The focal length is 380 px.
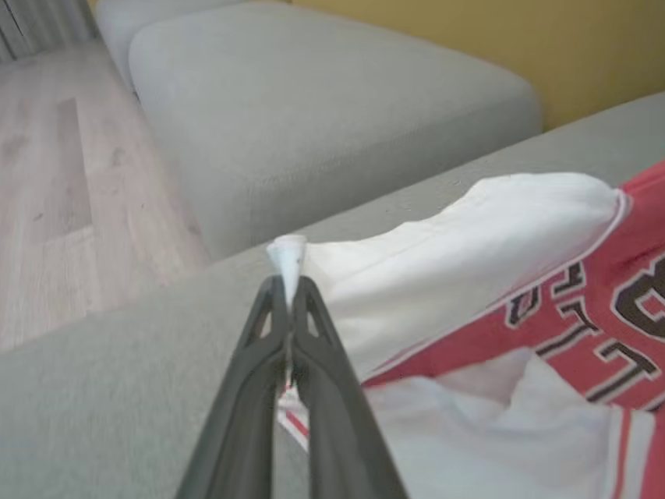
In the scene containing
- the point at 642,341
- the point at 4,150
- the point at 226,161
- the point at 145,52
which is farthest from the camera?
the point at 4,150

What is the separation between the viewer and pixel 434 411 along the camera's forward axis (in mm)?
198

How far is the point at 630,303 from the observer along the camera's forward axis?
0.246 metres

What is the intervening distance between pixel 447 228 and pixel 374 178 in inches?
15.90

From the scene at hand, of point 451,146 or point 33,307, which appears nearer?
point 451,146

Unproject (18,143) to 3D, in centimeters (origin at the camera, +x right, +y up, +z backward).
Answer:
(-125.9, 43.3, -137.4)

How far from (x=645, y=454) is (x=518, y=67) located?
2.387 ft

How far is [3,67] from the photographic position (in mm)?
2277

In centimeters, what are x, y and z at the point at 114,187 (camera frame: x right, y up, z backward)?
(-66.2, 19.1, -109.2)

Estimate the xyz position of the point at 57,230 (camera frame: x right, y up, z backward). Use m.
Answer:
(-0.748, 0.054, -0.949)

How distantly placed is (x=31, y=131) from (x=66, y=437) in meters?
1.771

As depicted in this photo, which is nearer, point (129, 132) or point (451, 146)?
point (451, 146)

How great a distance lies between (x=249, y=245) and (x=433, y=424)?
1.215 ft

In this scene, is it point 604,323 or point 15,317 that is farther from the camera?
point 15,317

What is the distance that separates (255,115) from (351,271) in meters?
0.504

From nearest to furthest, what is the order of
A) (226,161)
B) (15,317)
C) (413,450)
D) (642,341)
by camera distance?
1. (413,450)
2. (642,341)
3. (226,161)
4. (15,317)

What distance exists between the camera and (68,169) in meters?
1.192

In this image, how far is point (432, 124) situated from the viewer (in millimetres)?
564

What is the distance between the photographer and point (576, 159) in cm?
40.3

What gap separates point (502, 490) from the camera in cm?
17.1

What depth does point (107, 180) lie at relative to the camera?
3.702 feet

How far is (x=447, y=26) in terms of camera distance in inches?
32.75

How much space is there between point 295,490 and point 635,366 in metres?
0.192
